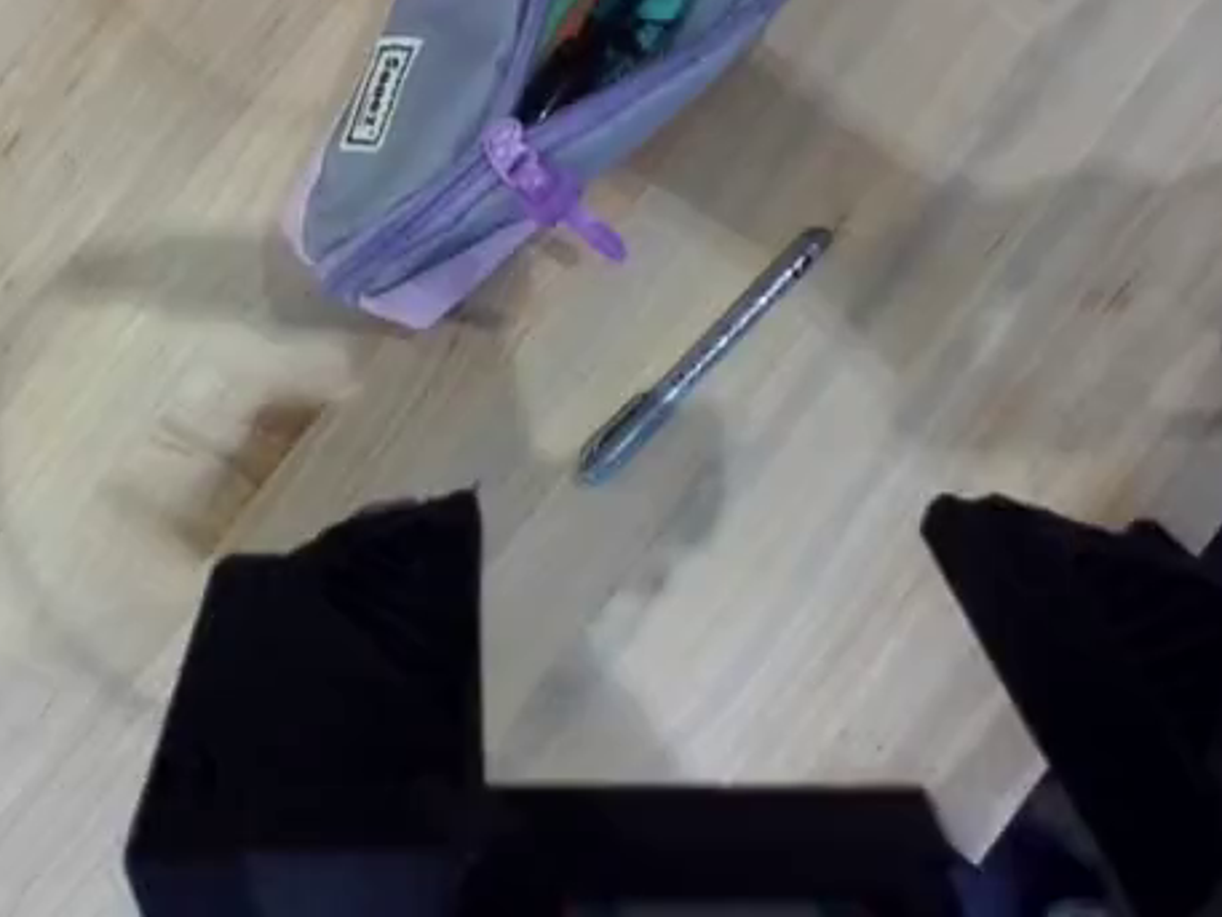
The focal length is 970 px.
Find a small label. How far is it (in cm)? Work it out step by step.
Position in the image: (394, 52)
Edges: (357, 152), (401, 37)
Span in pixels = √((401 - 357)² + (152 - 37)²) = 123 px
True span ≈ 4.1 cm
Depth = focal length × true span / span in pixels = 970 × 4.1 / 123 = 32.3 cm
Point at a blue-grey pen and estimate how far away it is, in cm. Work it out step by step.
Position in the image: (627, 434)
Edges: (580, 479), (828, 231)
Span in pixels = √((828 - 580)² + (479 - 231)²) = 351 px
True span ≈ 14.5 cm
Depth = focal length × true span / span in pixels = 970 × 14.5 / 351 = 40.1 cm
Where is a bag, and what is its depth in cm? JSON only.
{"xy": [434, 185], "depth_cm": 29.3}
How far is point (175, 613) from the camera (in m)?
0.373
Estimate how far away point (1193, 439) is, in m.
0.449
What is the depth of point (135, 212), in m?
0.360
